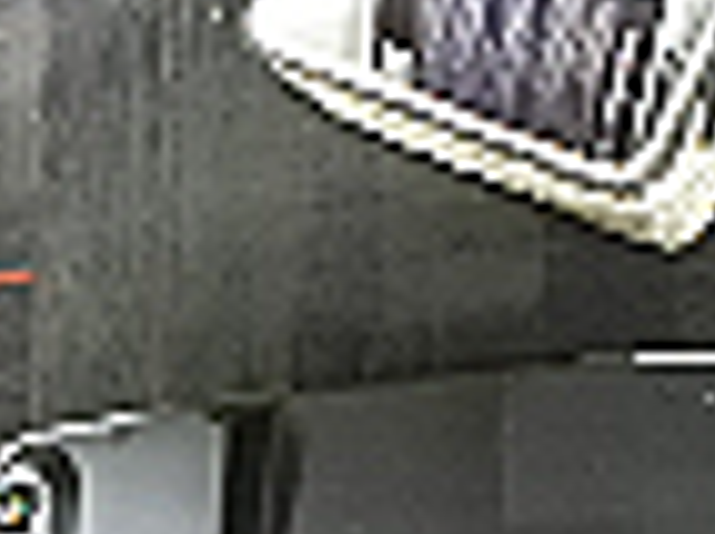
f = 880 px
The depth of the basket seen at <568, 35> is sixty-six centimetres.
In this image, the depth of pixel <236, 327> is roughly ninety-one centimetres.
Going straight from the basket seen at <568, 35> to pixel <45, 25> covers seventy-four centimetres.
Between pixel <5, 408> and pixel <609, 498>, the one closer to the camera is pixel <609, 498>.
Of pixel <599, 45> and pixel <659, 458>, the more remote from the camera is pixel <599, 45>.
Going straight from pixel <5, 408> to pixel <609, 498> covers eighty-three centimetres.
The depth at pixel <45, 25> is one hundred fifteen centimetres.
